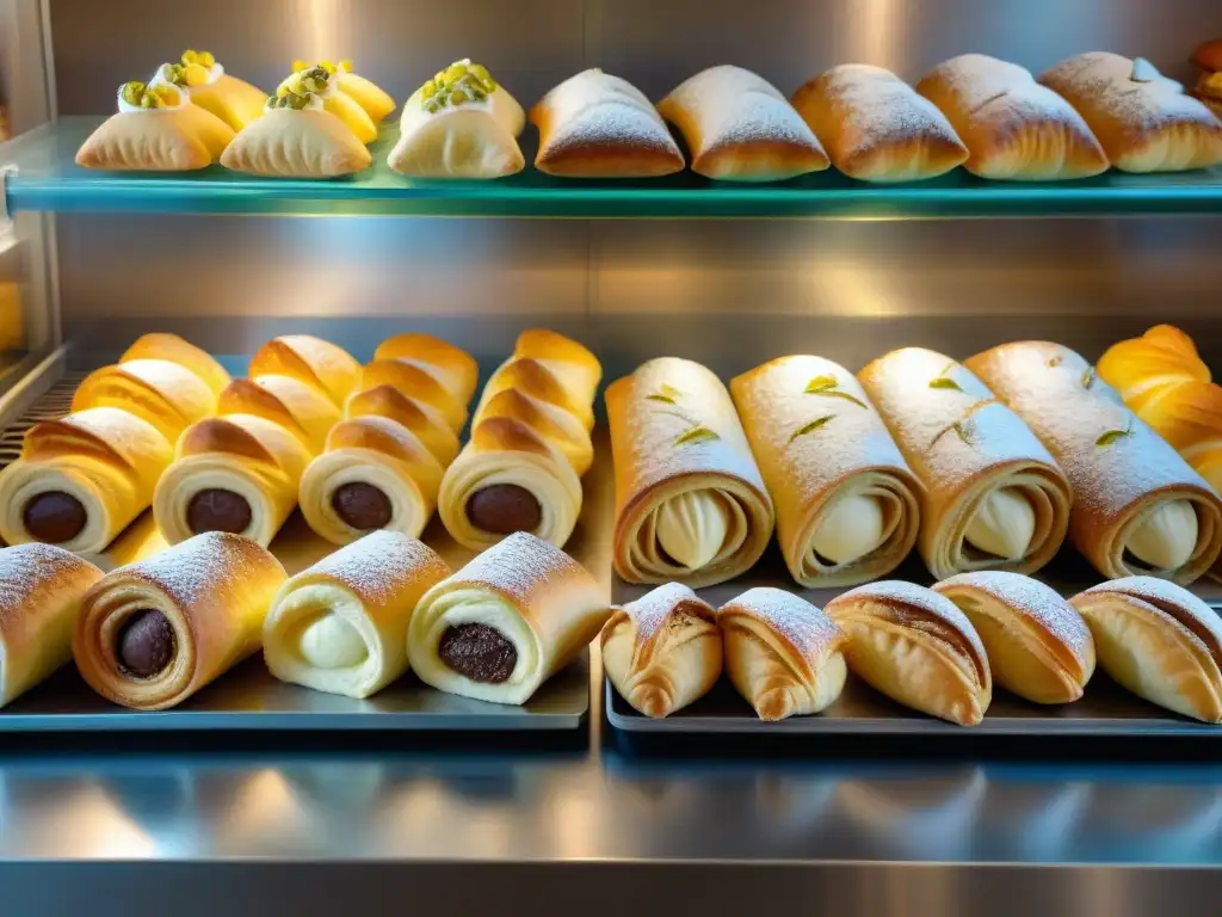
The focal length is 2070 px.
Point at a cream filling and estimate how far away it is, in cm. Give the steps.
Position in the image: (693, 527)
Edge pixels: (680, 565), (704, 491)
Size in the image = sqrt((704 - 680)^2 + (565 - 491)^2) = 78 px
Physical size ≈ 3.5 cm
Depth = focal length * physical size / size in the image = 2070 * 3.5 / 78 = 92.9 cm
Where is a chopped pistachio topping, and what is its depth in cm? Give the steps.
Position in the image: (456, 86)
Edge pixels: (420, 98), (491, 77)
Size in the image = sqrt((491 - 420)^2 + (98 - 77)^2) = 74 px
Physical size ≈ 3.5 cm
Depth = focal length * physical size / size in the image = 2070 * 3.5 / 74 = 97.9 cm
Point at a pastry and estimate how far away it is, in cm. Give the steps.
Position in the image: (827, 472)
Edge pixels: (778, 359), (876, 577)
Size in the image = sqrt((876 - 778)^2 + (577 - 359)^2) = 239 px
Physical size ≈ 11.0 cm
Depth = focal length * physical size / size in the image = 2070 * 11.0 / 239 = 95.3 cm
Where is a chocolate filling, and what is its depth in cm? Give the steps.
Position in the image: (504, 509)
Edge pixels: (467, 506), (542, 512)
Size in the image = sqrt((542 - 467)^2 + (512 - 506)^2) = 75 px
Physical size ≈ 3.5 cm
Depth = focal length * physical size / size in the image = 2070 * 3.5 / 75 = 96.6 cm
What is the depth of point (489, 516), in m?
0.967
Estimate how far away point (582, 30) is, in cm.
111.1
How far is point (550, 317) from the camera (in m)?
1.164
